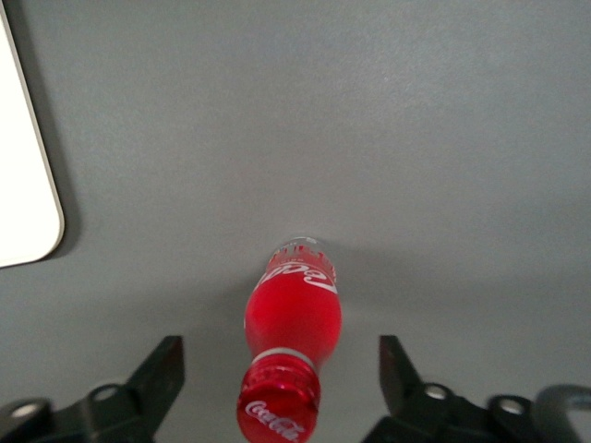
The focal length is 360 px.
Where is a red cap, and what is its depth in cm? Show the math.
Pixel: (280, 394)
Edge pixels: (239, 398), (319, 398)
Size in the image = 319 - 239 = 80 px
Physical size ≈ 2.7 cm
Distance from the camera = focal length * physical size / size in the image = 360 * 2.7 / 80 = 12.2 cm
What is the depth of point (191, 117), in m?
0.278
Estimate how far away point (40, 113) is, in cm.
27.8
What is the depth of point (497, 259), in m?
0.286
